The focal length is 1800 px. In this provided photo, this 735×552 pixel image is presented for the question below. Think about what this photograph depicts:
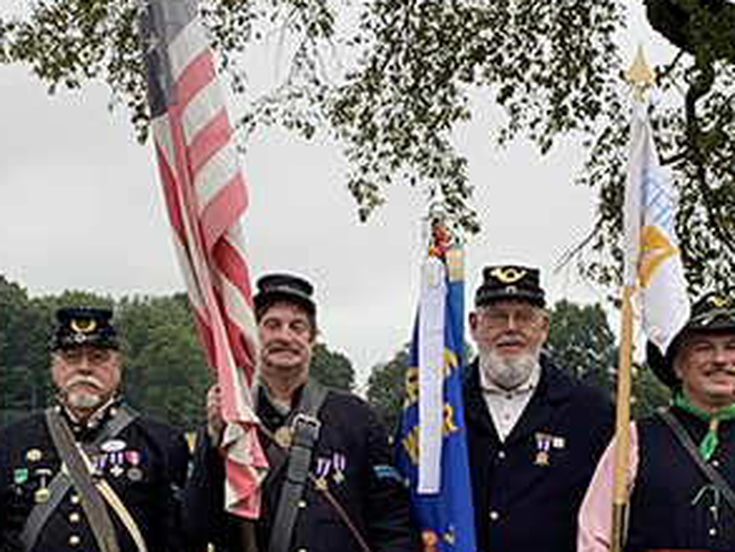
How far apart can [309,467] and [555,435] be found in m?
0.94

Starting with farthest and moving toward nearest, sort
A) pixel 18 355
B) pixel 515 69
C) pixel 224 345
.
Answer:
1. pixel 515 69
2. pixel 18 355
3. pixel 224 345

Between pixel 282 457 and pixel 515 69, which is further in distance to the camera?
pixel 515 69

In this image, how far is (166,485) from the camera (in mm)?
6141

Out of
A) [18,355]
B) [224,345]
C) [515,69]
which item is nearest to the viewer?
[224,345]

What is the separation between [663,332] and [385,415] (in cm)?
113

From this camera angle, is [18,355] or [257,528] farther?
[18,355]

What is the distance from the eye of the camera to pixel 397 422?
6604 mm

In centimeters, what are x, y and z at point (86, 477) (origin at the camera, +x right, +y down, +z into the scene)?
(-95, 68, 602)

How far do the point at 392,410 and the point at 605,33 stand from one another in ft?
27.3

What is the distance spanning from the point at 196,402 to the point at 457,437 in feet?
5.73

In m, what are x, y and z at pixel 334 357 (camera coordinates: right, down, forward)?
(-0.15, 0.36, 8.03)

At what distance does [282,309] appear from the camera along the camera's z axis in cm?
625

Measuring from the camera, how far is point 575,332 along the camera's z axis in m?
15.4

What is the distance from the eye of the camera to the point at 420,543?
20.3 feet

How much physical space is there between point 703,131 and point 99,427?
9.53 metres

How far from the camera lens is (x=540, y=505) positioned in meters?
6.37

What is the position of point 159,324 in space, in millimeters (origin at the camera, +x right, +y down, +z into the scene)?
(-1562, 365, 13444)

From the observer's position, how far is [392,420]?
22.6ft

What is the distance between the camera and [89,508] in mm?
5987

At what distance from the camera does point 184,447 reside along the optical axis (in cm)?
628

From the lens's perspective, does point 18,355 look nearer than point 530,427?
No

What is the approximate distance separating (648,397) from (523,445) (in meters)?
8.70
